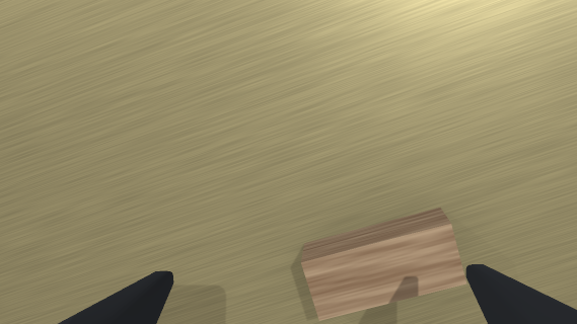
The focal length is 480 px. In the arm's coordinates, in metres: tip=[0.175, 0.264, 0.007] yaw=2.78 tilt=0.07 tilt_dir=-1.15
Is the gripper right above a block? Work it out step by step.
Block: pixel (382, 263)
Where the gripper would land: (326, 208)
Gap right in the image ≈ 0.025 m
Gap up in the image ≈ -0.019 m
Image right, in the arm's axes = (cos(yaw), sin(yaw)) = (cos(2.78), sin(2.78)) = (-0.935, 0.354)
Image up, in the arm's axes = (-sin(yaw), cos(yaw)) = (-0.354, -0.935)
Move = gap right × image right + gap up × image up = 0.025 × (-0.935, 0.354) + (-0.019) × (-0.354, -0.935) = (-0.017, 0.027) m
Goal = tip + move = (0.175, 0.264) + (-0.017, 0.027) = (0.158, 0.291) m
Distance to move = √((-0.017)² + 0.027²) = 0.032 m
Lined up (within 0.02 m)? 0.032 ≥ 0.02, so no
